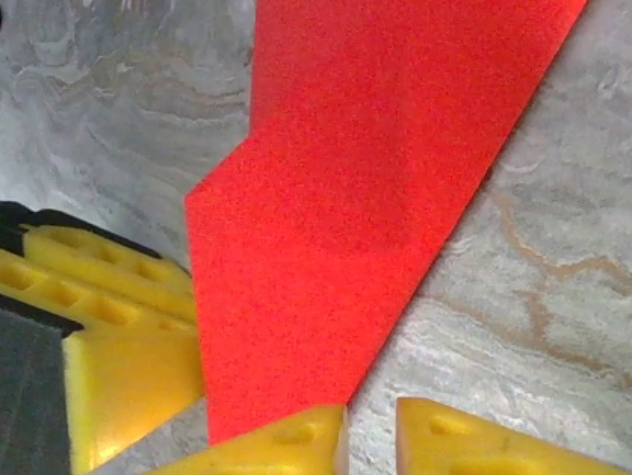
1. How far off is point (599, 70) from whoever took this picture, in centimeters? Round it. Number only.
9
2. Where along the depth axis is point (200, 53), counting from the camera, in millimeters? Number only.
168
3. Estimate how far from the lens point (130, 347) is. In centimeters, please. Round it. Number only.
14
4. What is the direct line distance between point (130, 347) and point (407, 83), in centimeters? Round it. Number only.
9
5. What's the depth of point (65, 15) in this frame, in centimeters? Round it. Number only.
23
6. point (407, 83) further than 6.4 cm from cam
Yep.
